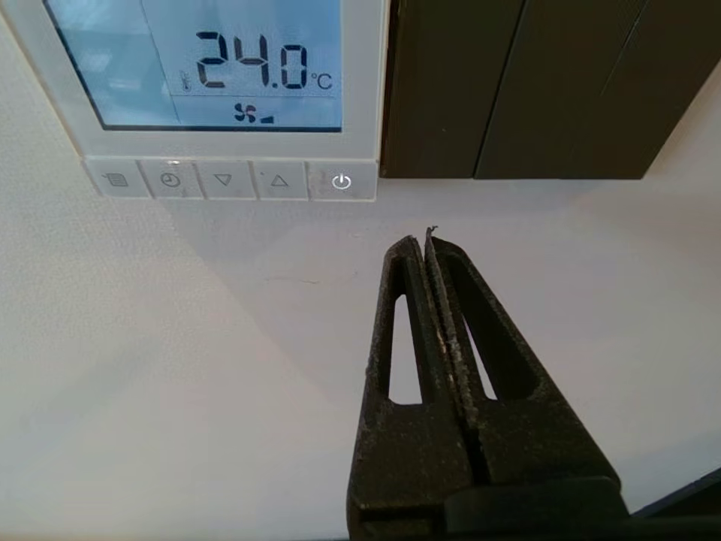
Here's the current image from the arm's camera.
Please tell me the depth of the power button at (342,182) as seen from the camera. Answer in a sentence.
The power button at (342,182) is at a depth of 142 millimeters.
What's the as-the-crow-flies distance from the plain black square panel at (517,83) to the spot at (634,165)? Answer in a sentence.
distance from the plain black square panel at (517,83) to the spot at (634,165) is roughly 53 millimeters
Can you tell how far the spot at (80,367) is from the camera? Answer in a sentence.
The spot at (80,367) is at a depth of 245 millimeters.
what is distance of the plain black square panel at (517,83) to the camera
Answer in a sentence.
Measured from the camera, the plain black square panel at (517,83) is 125 millimeters away.
